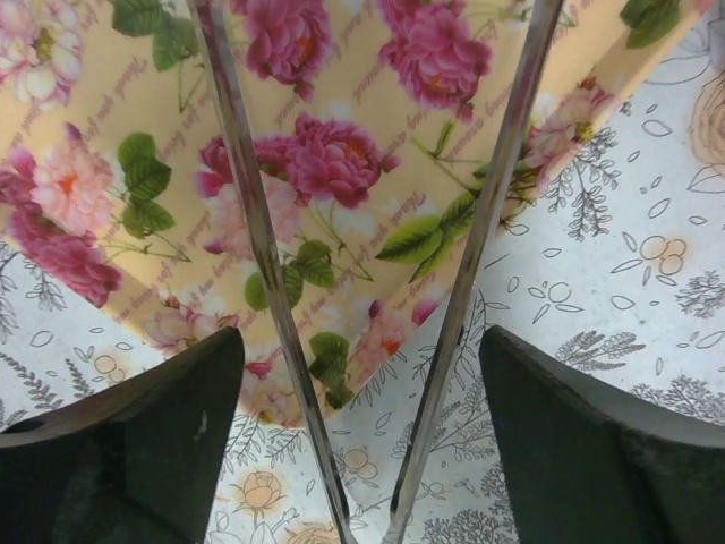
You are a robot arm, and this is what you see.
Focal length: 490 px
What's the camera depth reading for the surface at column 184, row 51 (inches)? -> Around 6.3 in.
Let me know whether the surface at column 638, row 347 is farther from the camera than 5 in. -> Yes.
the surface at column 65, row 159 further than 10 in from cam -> No.
